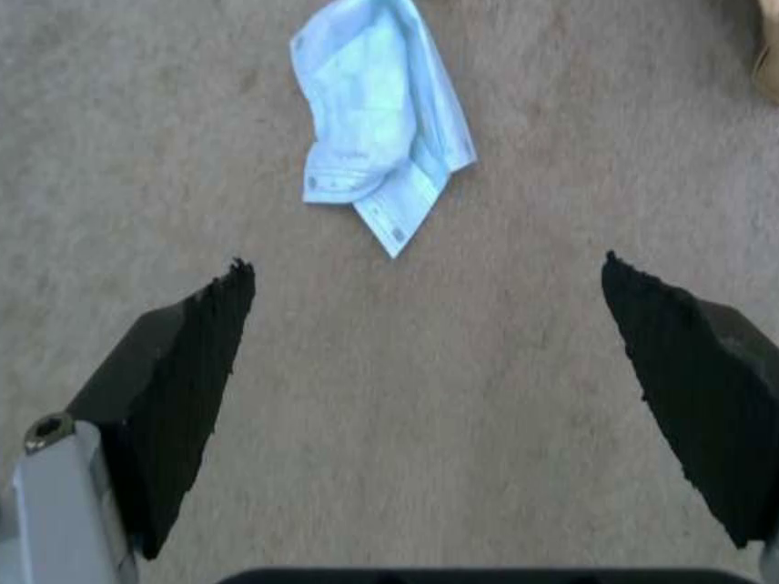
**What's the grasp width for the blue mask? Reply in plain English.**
In reality, the blue mask is 9.7 cm wide.

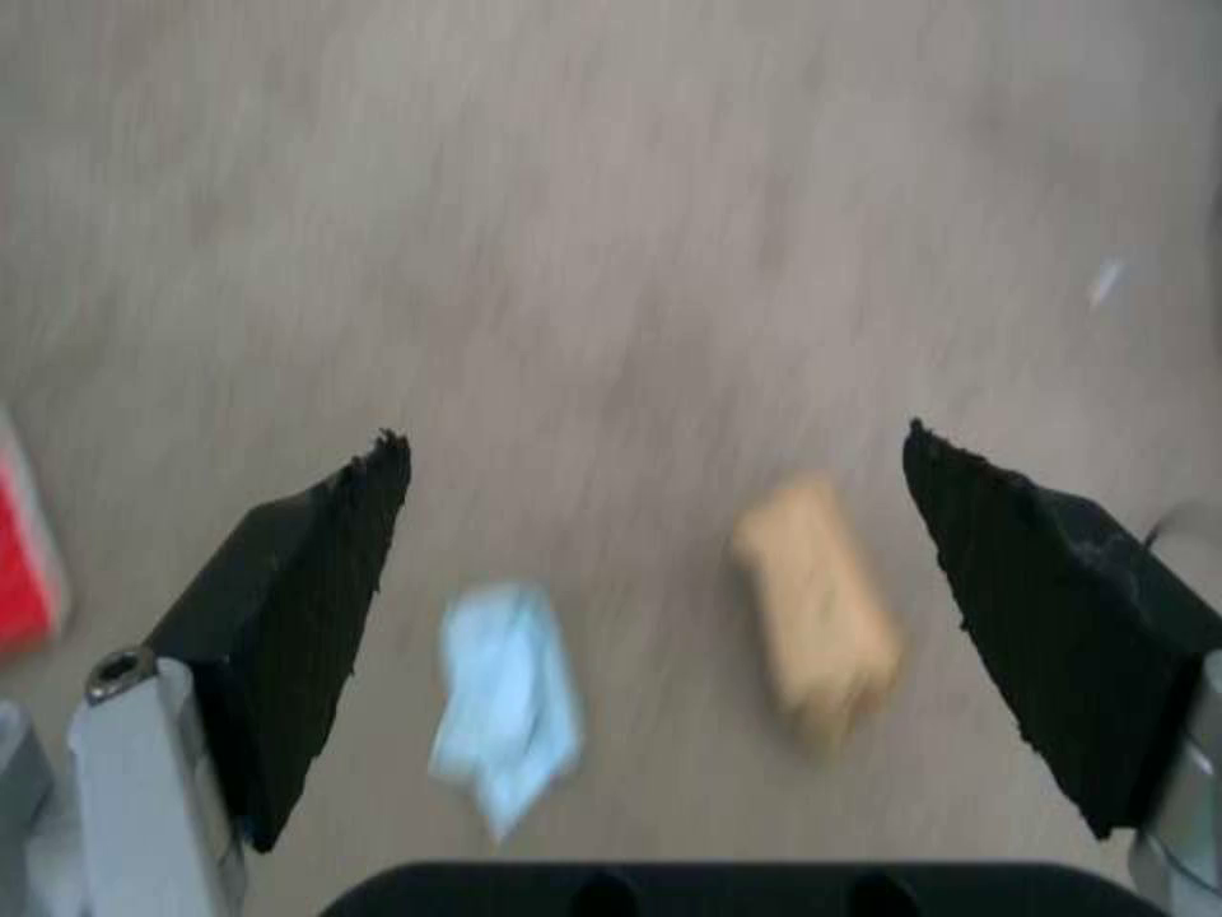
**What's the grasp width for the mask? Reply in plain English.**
In reality, the mask is 10.8 cm wide.

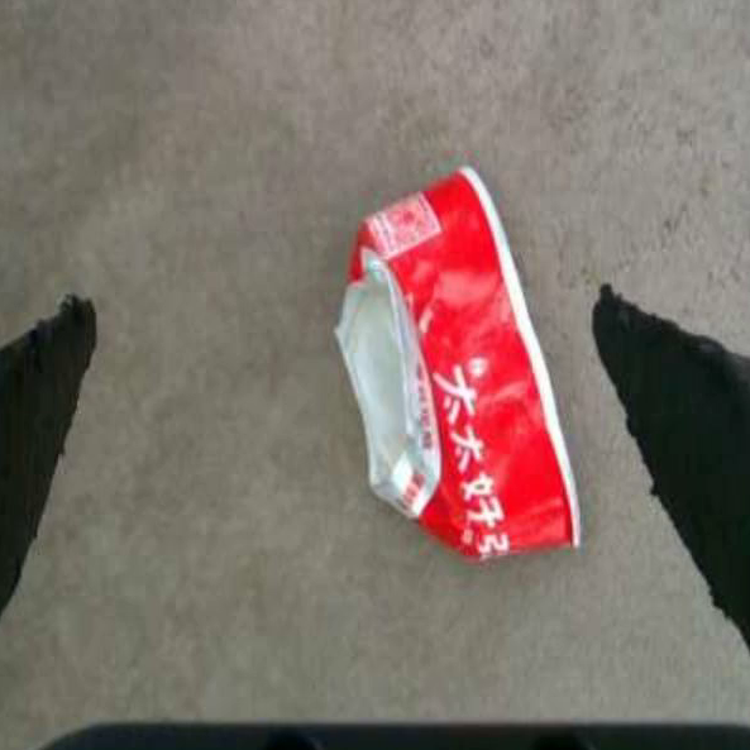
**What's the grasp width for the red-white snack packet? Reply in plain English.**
In reality, the red-white snack packet is 10.3 cm wide.

